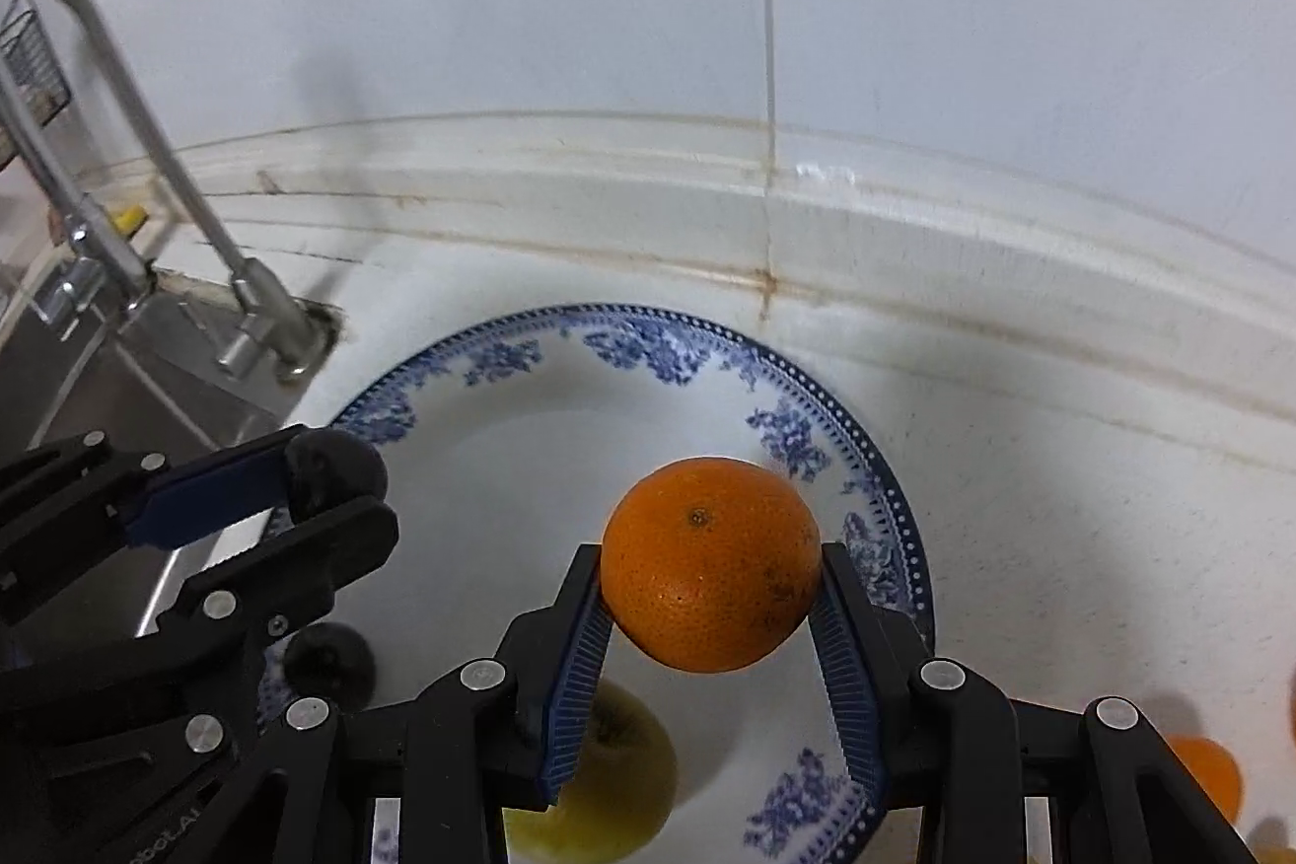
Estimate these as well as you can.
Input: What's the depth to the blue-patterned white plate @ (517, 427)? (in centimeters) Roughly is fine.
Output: Approximately 20 centimeters.
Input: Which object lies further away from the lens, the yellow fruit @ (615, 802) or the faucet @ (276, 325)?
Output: That's the faucet.
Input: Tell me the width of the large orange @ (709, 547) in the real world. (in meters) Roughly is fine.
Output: Best guess: 0.04 meters.
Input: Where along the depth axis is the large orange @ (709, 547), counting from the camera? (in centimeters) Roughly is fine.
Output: The large orange @ (709, 547) sits about 10 centimeters away.
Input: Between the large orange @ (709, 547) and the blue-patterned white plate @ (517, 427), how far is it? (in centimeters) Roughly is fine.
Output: The distance is about 12 centimeters.
